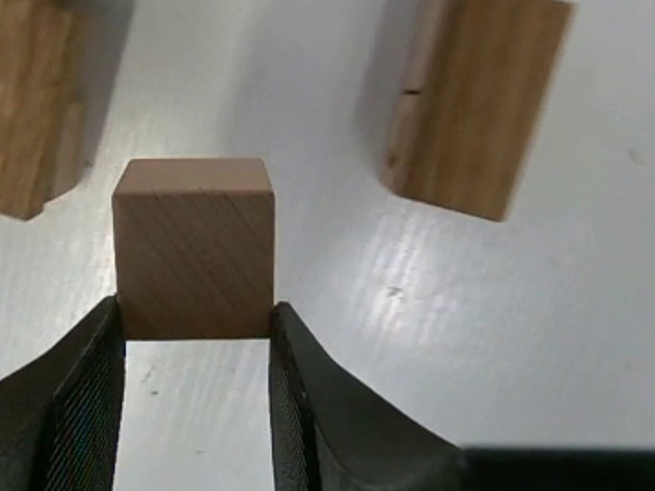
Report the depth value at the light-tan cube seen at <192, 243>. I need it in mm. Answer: approximately 141 mm
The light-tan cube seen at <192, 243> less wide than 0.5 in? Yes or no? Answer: no
